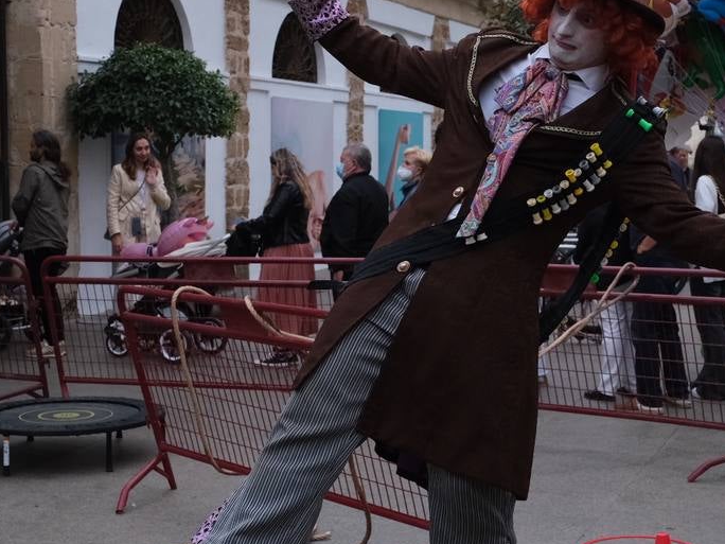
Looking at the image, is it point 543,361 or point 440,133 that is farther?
point 543,361

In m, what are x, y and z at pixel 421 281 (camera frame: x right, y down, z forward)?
(0.15, 0.02, 3.45)

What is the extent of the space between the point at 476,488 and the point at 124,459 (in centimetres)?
438

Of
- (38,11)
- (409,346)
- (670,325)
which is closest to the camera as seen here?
(409,346)

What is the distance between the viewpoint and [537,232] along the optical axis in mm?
3510

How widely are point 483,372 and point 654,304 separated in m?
4.67

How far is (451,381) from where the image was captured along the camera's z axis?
3.39 meters

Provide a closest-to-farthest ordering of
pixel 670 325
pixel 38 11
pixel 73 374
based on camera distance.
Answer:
pixel 670 325 < pixel 73 374 < pixel 38 11

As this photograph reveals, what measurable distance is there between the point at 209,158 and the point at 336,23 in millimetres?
11233

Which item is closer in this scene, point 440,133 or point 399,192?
point 440,133

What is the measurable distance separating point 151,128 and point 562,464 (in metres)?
6.37

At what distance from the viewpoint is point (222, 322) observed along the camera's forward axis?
684 cm

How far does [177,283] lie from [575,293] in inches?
130

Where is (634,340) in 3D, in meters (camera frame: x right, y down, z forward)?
(1.53, 0.39, 7.87)

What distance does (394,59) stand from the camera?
3.81m

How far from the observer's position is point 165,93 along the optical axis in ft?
41.4

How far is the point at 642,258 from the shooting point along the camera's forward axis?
10330 mm

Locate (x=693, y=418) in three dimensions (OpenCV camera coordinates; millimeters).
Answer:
(1864, 824, 7834)

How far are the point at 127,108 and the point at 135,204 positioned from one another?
916 mm

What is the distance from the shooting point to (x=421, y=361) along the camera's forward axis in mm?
3413

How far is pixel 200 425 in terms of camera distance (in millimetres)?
6156

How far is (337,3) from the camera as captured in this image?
155 inches

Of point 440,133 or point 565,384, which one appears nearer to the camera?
point 440,133
